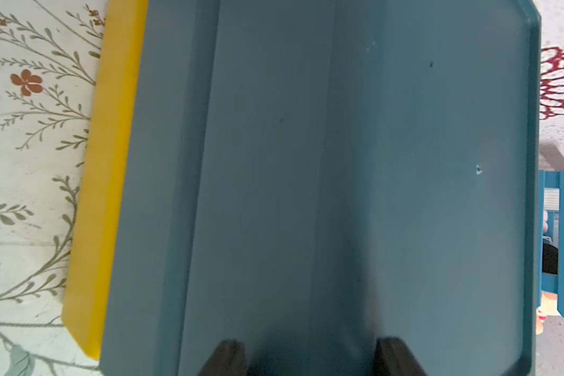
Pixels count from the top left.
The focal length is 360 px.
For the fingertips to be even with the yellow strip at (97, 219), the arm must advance 9.0 centimetres.
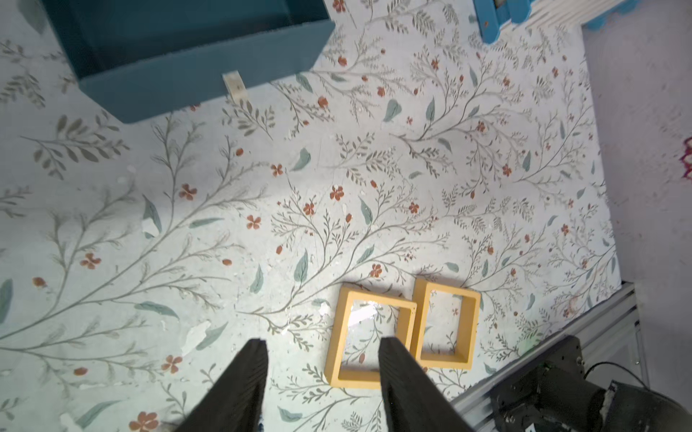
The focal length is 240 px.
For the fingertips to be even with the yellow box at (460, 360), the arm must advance 13.0 centimetres.
